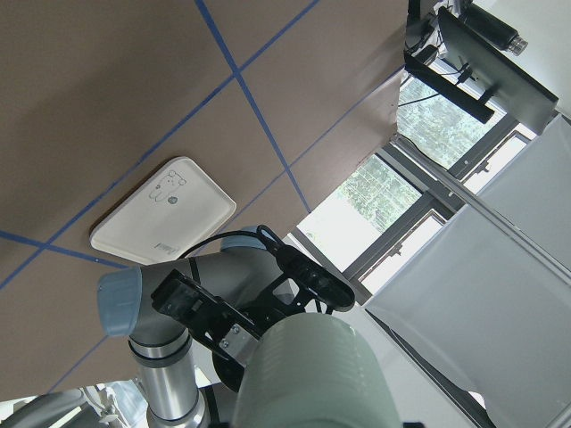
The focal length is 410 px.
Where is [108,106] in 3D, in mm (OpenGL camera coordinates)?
(-226, 140, -529)

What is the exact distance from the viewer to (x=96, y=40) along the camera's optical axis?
45.6 centimetres

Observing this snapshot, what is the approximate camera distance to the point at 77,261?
2.344 ft

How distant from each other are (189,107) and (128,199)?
18.5cm

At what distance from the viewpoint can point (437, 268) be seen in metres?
2.573

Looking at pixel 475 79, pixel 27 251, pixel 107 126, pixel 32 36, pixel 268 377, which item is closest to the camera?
pixel 268 377

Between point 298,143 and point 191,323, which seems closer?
point 191,323

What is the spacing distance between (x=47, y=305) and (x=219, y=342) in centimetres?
58.0

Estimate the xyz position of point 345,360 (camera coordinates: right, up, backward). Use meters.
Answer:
(0.021, -0.050, -0.143)

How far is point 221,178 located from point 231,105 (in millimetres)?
186

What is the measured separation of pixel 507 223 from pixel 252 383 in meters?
1.298

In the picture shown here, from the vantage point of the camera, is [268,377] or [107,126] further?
[107,126]

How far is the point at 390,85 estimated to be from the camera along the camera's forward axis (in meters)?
1.098

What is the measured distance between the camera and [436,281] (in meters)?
2.559

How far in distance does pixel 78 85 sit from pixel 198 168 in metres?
0.290

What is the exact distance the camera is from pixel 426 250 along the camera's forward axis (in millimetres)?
2612

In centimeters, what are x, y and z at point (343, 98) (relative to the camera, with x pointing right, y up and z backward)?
(13.4, 27.4, -96.6)

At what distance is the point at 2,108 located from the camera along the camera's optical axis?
438mm

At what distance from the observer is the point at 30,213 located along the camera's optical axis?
567 millimetres

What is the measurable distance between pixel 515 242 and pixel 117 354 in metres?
1.193

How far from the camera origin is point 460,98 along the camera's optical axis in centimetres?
112.2

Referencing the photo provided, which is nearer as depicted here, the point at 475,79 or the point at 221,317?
the point at 221,317

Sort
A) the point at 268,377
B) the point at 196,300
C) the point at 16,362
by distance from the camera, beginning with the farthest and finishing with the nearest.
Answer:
the point at 16,362, the point at 196,300, the point at 268,377
